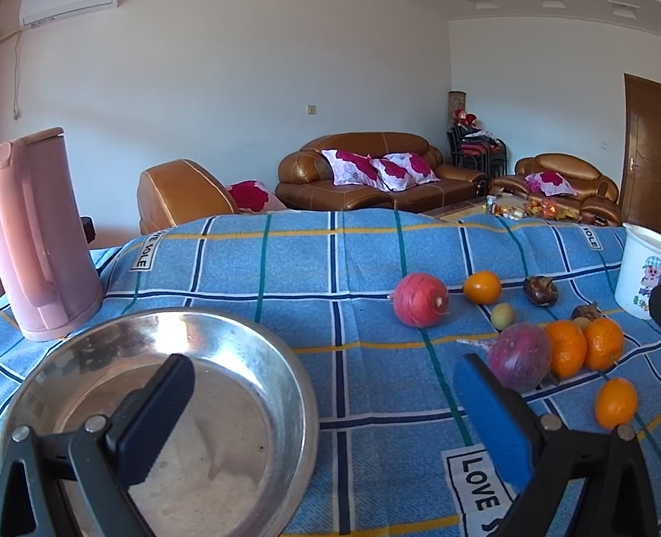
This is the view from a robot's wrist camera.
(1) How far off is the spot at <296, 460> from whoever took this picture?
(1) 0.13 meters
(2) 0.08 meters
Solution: (1) 0.13 meters
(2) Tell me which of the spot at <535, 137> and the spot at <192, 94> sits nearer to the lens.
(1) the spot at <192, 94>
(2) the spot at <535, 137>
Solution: (1) the spot at <192, 94>
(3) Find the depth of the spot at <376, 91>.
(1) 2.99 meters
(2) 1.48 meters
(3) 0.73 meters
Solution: (1) 2.99 meters
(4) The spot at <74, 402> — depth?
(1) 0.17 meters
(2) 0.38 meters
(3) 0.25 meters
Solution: (1) 0.17 meters
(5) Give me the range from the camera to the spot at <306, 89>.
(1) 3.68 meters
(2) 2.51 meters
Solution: (2) 2.51 meters
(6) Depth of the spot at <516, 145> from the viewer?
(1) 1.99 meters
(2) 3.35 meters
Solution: (2) 3.35 meters
